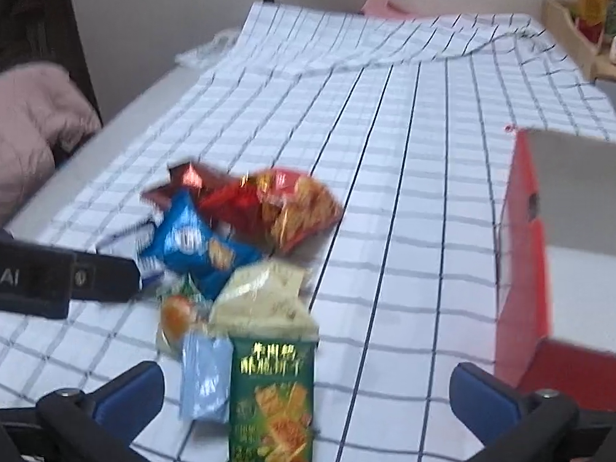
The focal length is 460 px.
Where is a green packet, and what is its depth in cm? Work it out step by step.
Position in the image: (272, 374)
Edge pixels: (229, 408), (312, 411)
Span in the image = √((312 − 229)² + (411 − 408)²) = 83 px
True span ≈ 4.8 cm
Depth = focal length × true span / span in the image = 460 × 4.8 / 83 = 26.6 cm
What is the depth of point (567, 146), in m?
0.316
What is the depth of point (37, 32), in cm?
256.7
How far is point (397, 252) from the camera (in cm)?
38.8
